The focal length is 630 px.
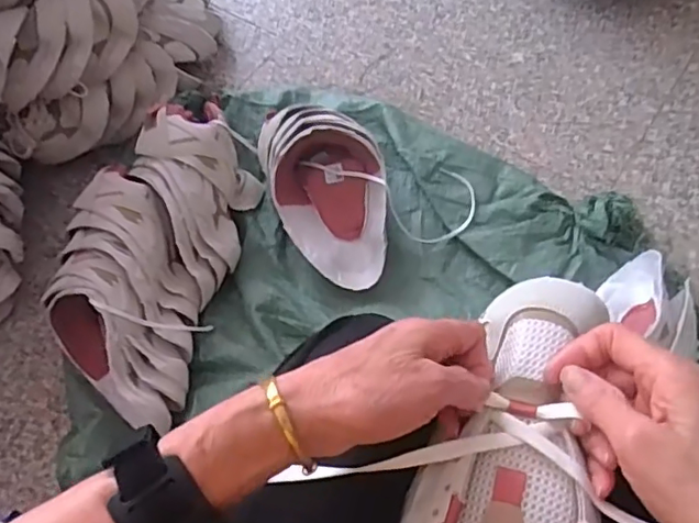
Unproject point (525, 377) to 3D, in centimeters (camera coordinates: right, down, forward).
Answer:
(10.3, 6.8, 36.9)

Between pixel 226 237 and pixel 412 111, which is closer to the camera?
pixel 226 237

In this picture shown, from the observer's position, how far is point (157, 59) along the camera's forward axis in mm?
1141

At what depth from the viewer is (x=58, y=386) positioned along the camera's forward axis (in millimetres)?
906

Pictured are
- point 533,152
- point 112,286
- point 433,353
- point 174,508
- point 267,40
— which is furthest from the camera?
point 267,40

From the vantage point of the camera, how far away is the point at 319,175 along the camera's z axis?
0.961m

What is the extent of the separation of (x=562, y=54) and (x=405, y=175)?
399 mm

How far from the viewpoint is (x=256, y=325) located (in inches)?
35.45

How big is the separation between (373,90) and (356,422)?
2.986ft

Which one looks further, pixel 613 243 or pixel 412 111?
pixel 412 111

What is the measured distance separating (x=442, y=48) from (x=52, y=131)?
0.702 metres

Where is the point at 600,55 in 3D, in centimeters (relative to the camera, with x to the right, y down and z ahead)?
(45.0, -36.9, 112.9)

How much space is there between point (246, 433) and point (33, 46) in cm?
94.7

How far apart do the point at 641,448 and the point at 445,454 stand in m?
0.101

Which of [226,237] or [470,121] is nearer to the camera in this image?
[226,237]

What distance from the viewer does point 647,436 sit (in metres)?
0.301

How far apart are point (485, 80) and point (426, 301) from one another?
0.443 metres

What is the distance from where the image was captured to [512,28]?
46.37 inches

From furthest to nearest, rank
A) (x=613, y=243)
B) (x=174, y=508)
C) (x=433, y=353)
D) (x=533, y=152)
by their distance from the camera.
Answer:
1. (x=533, y=152)
2. (x=613, y=243)
3. (x=433, y=353)
4. (x=174, y=508)

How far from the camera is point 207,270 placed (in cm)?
89.2

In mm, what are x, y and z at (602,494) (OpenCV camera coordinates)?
(135, 124, 336)

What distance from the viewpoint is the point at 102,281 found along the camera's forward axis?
809 mm

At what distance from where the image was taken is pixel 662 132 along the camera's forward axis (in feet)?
3.416
